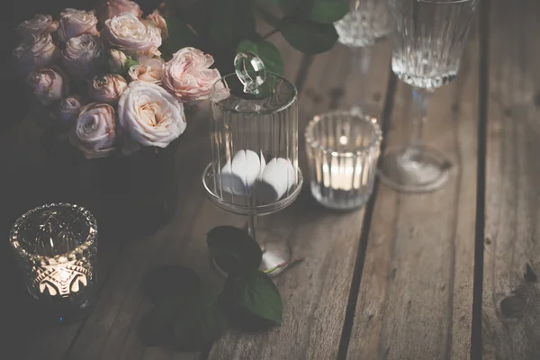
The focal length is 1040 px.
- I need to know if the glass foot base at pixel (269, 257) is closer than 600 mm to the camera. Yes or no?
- No.
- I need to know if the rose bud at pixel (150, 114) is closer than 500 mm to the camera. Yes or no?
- No.
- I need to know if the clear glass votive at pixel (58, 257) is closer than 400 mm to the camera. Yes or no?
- No.
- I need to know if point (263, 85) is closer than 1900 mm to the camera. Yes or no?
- Yes.
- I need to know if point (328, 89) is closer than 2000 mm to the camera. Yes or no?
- Yes.
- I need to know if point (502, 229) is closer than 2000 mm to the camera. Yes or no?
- Yes.
